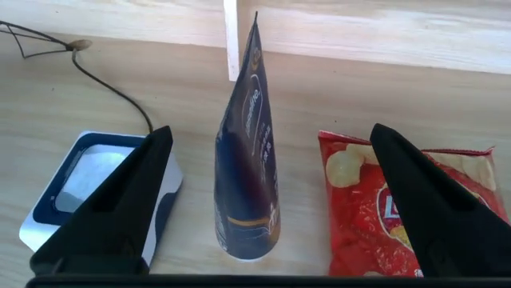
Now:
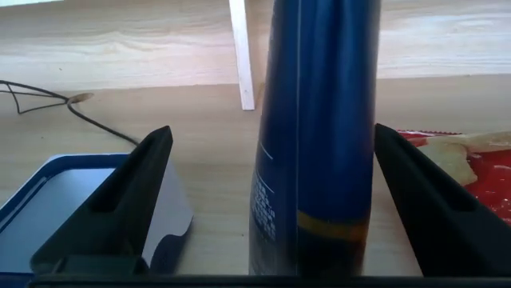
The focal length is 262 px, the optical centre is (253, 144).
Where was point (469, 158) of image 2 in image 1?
[362, 166]
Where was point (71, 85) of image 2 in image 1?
[68, 28]
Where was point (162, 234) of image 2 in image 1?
[162, 194]
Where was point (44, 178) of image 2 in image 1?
[80, 151]
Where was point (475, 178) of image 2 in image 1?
[358, 181]
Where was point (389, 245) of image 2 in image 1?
[311, 209]
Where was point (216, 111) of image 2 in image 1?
[206, 79]
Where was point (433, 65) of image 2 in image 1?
[402, 54]
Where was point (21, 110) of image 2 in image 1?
[26, 54]
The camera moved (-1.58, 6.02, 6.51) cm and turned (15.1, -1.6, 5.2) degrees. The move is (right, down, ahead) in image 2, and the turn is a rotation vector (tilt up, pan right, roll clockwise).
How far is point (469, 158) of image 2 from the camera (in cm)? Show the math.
Match in image 1: (362, 166)
Lens distortion: small
Corrected for the turn = (362, 166) rotated by (-15.1, 1.6, -5.2) degrees = (382, 228)
Shift in x = 382 - 469 = -87 px
Pixels from centre = 382 - 253 = 129 px
Depth = (focal length × move right - pixels from centre × move ahead) / shift = (262 × (-1.58) - 129 × 6.51) / (-87) = (-413.96 - 839.79) / (-87) = -1253.75 / (-87) = 14.4 cm
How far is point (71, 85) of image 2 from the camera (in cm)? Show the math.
Match in image 1: (68, 28)
Lens distortion: small
Corrected for the turn = (68, 28) rotated by (-15.1, 1.6, -5.2) degrees = (85, 120)
Shift in y = 120 - 85 = 35 px
Pixels from centre = 120 - 144 = -24 px
Depth = (focal length × move down - pixels from centre × move ahead) / shift = (262 × 6.02 - (-24) × 6.51) / 35 = (1577.24 - (-156.24)) / 35 = 1733.48 / 35 = 49.5 cm
